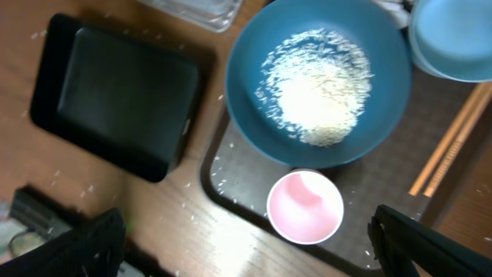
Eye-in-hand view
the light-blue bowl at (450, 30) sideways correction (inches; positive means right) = +9.3
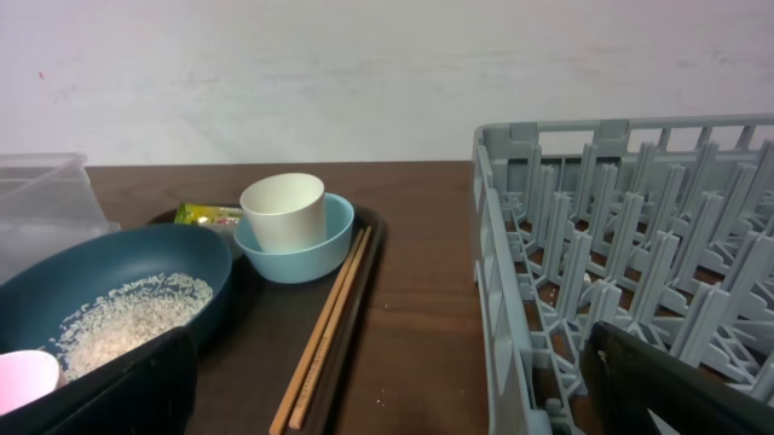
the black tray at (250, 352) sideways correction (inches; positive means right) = -4.2
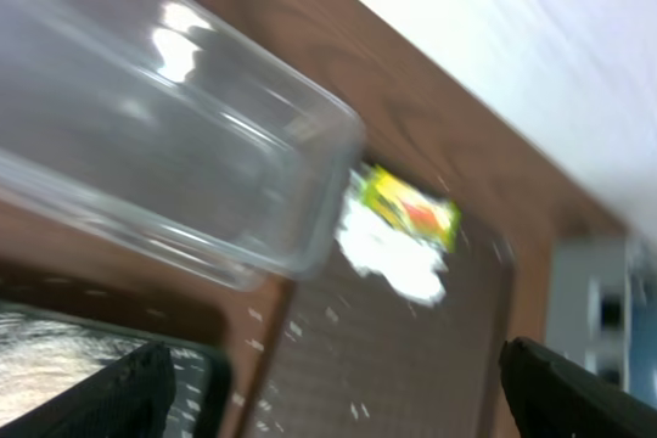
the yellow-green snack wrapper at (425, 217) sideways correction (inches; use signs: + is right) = +4.0
